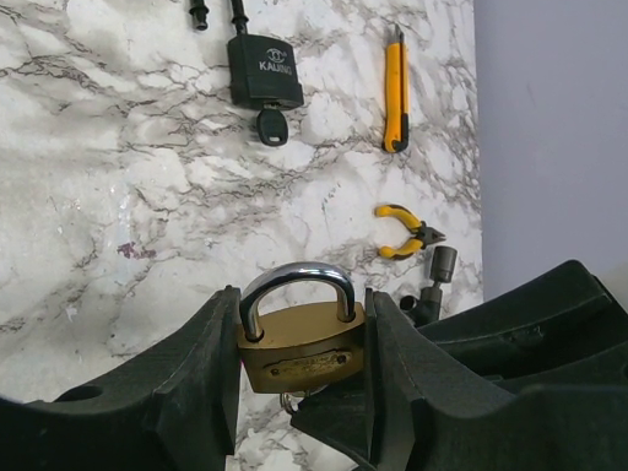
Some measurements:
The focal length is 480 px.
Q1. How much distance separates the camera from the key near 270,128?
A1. 0.362 meters.

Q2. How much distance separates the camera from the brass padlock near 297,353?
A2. 0.127 meters.

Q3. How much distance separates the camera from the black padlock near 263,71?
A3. 0.349 meters.

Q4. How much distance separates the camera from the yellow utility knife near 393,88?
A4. 0.526 meters.

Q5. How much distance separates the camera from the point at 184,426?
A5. 0.077 meters.

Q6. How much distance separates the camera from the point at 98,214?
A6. 0.276 meters.

